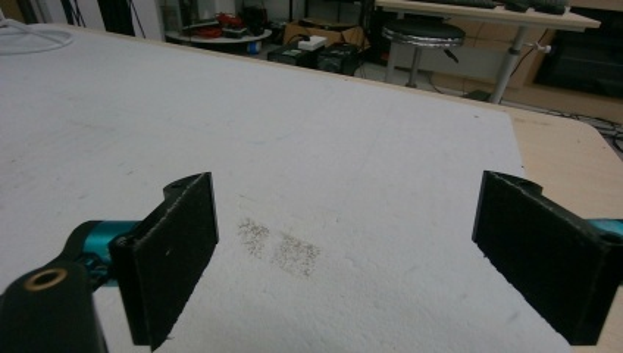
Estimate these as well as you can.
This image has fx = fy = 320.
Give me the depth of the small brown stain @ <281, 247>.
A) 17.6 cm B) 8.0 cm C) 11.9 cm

A

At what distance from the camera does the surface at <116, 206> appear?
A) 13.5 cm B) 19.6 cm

B

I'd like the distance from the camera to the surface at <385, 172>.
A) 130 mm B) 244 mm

B

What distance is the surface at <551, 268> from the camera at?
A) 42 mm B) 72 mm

B

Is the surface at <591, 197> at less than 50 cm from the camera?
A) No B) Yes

B

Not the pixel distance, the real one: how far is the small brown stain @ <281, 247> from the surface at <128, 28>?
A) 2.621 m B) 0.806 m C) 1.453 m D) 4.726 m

C

